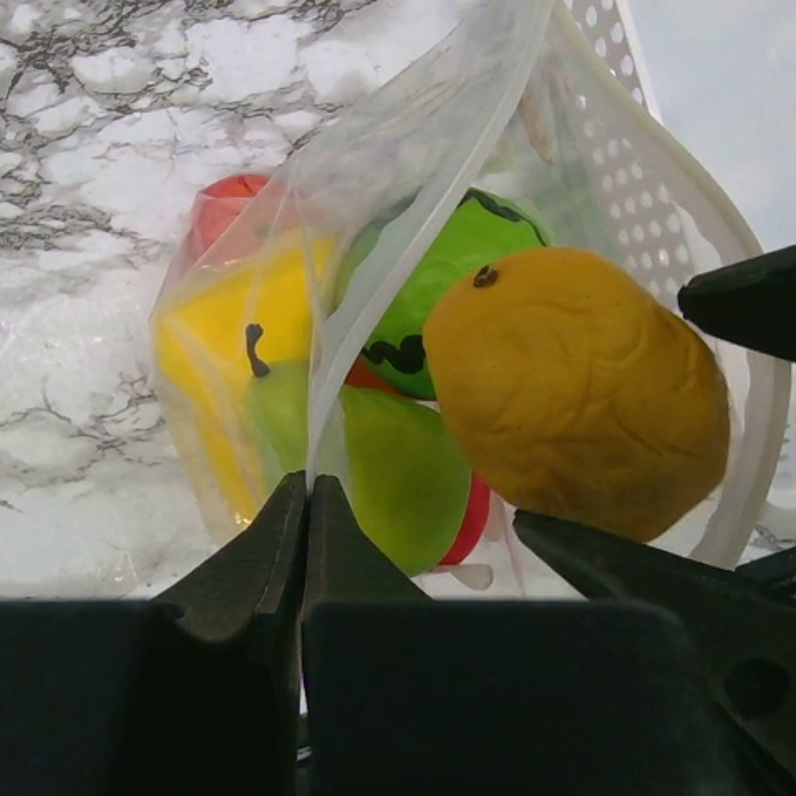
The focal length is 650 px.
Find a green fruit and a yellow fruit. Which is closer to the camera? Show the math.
Green fruit: pixel (486, 228), depth ≈ 21.5 cm
Yellow fruit: pixel (581, 397), depth ≈ 13.2 cm
Compare the depths: 13.2 < 21.5
Answer: yellow fruit
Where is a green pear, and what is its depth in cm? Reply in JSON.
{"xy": [408, 465], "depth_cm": 21.9}
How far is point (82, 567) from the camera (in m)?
0.352
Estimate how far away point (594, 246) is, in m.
0.364
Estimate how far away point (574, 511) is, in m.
0.141
